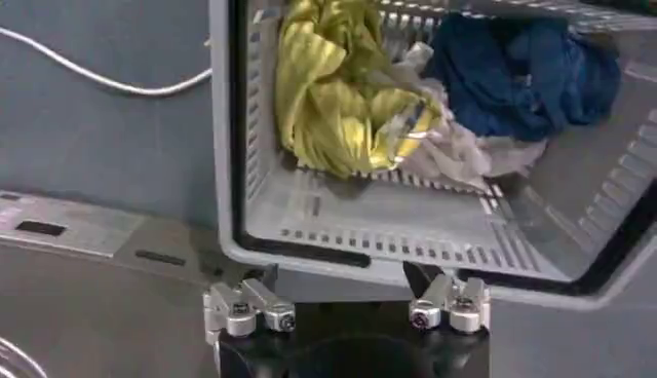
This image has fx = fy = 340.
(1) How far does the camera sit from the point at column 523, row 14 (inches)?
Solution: Around 13.7 inches.
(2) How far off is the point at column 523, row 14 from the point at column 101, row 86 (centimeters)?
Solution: approx 55.9 centimeters
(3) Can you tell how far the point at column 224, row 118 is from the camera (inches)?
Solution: I'd estimate 10.9 inches.
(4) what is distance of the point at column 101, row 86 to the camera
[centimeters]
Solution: About 49.6 centimeters.
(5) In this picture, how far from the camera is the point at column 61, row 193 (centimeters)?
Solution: The point at column 61, row 193 sits about 59.9 centimeters away.
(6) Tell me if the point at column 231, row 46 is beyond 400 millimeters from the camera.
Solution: No
